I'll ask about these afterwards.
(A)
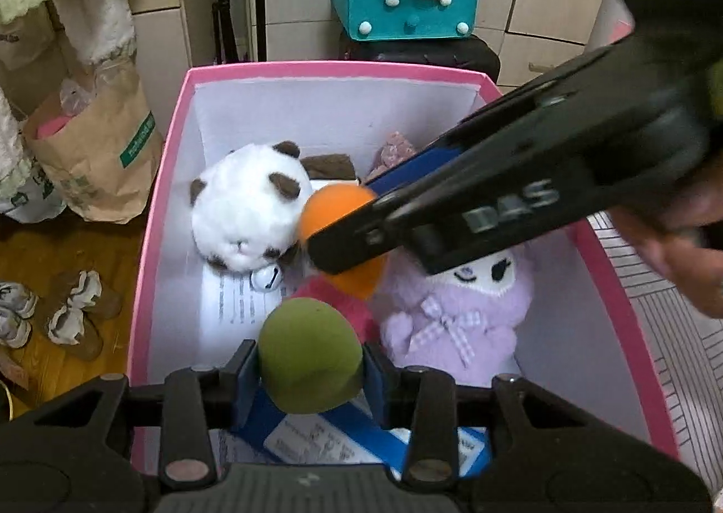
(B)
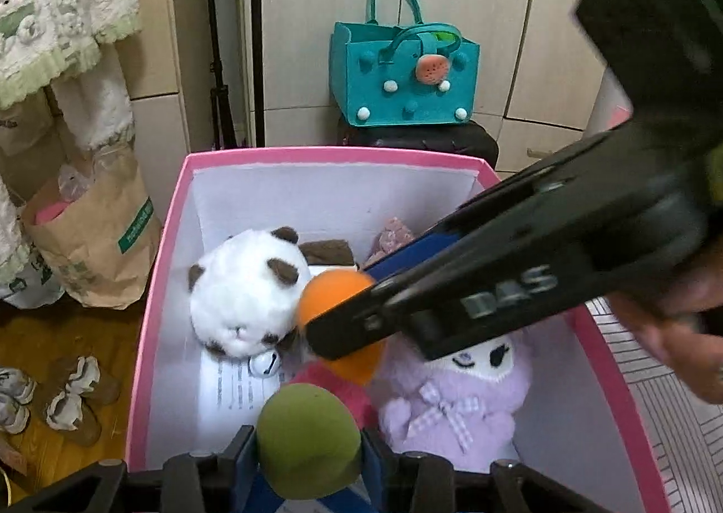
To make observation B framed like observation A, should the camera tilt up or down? down
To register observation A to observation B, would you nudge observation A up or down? down
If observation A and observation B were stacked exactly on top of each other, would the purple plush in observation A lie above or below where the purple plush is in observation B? above
